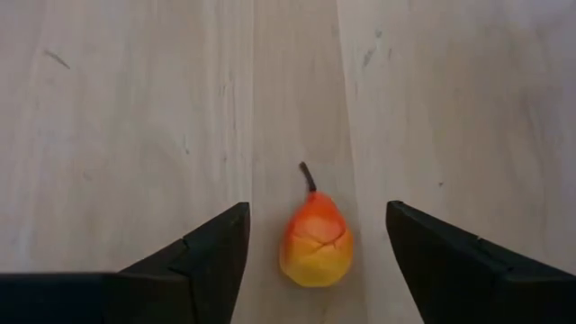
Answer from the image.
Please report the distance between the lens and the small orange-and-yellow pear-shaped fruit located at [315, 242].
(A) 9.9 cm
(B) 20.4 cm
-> A
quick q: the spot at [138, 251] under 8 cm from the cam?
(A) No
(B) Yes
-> A
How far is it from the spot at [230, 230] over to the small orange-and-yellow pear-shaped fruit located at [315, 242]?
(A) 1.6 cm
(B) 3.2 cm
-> B
